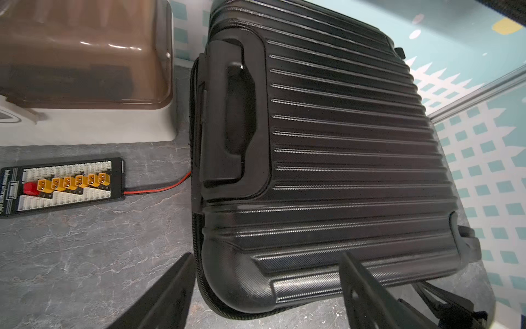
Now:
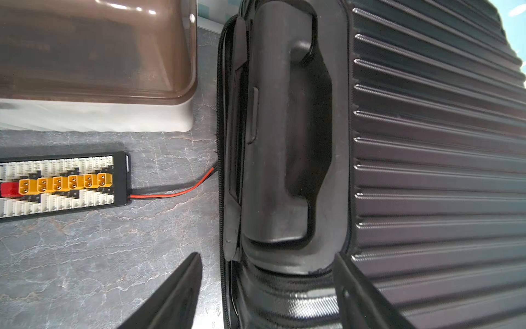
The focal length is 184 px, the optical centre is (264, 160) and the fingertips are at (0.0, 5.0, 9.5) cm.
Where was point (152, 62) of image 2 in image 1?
[139, 80]
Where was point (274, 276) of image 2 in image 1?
[218, 202]
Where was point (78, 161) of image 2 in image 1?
[83, 166]
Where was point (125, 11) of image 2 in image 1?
[123, 49]
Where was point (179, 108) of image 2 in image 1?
[161, 114]
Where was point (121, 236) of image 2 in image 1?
[116, 226]
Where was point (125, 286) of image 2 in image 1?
[117, 269]
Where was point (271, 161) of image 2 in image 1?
[215, 132]
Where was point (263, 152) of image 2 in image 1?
[210, 127]
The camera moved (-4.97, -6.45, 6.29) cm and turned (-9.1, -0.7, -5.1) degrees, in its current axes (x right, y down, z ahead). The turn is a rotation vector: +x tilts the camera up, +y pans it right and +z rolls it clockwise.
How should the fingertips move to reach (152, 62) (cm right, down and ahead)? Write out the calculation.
In image 1: (139, 80)
Lens distortion: small
With the camera's turn undone = (139, 80) rotated by (9.1, 0.7, 5.1) degrees = (140, 31)
Disparity in y = 31 - 62 = -31 px
Pixels from centre = 31 - 160 = -129 px
Depth = (focal length × move down - pixels from centre × move ahead) / disparity = (184 × (-6.45) - (-129) × 6.29) / (-31) = (-1186.8 - (-811.41)) / (-31) = -375.39 / (-31) = 12.1 cm
Right of the camera ≈ -7.4 cm
Down from the camera ≈ -6.0 cm
Offset = (right, down, depth) - fingertips = (-7.4, -6.0, 12.1) - (0.0, 5.0, 9.5) = (-7.4, -11.0, 2.6) cm
If I closed now, would that point be between the fingertips? no
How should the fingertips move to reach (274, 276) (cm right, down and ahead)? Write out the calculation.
In image 1: (218, 202)
Lens distortion: small
With the camera's turn undone = (218, 202) rotated by (9.1, 0.7, 5.1) degrees = (219, 168)
Disparity in y = 168 - 276 = -108 px
Pixels from centre = 168 - 160 = 8 px
Depth = (focal length × move down - pixels from centre × move ahead) / disparity = (184 × (-6.45) - 8 × 6.29) / (-108) = (-1186.8 - 50.32) / (-108) = -1237.12 / (-108) = 11.5 cm
Right of the camera ≈ 0.6 cm
Down from the camera ≈ 6.8 cm
Offset = (right, down, depth) - fingertips = (0.6, 6.8, 11.5) - (0.0, 5.0, 9.5) = (0.6, 1.8, 2.0) cm
If I closed now, would that point be between the fingertips? no
